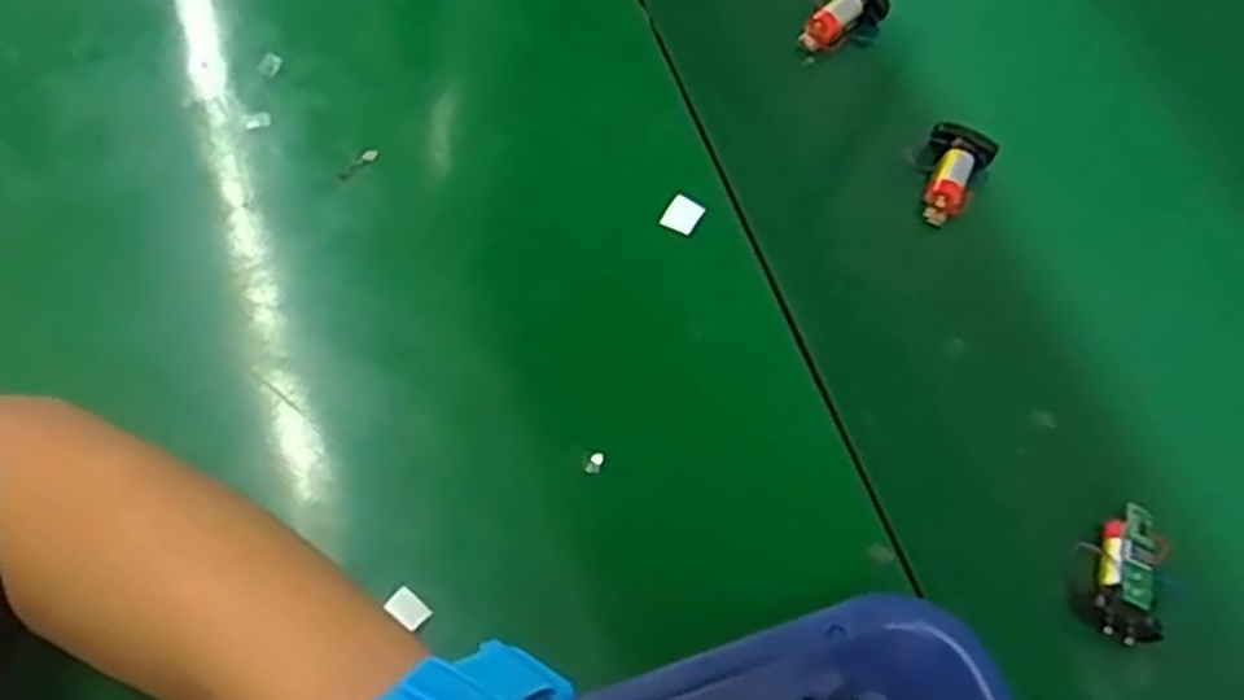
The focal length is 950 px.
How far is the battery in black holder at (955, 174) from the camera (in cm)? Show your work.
Edge pixels: (980, 132), (926, 223)
Physical size ≈ 5.3 cm
Apparent size = √((980 - 926)² + (223 - 132)²) = 106 px
Distance from the camera = focal length × physical size / apparent size = 950 × 5.3 / 106 = 47.5 cm
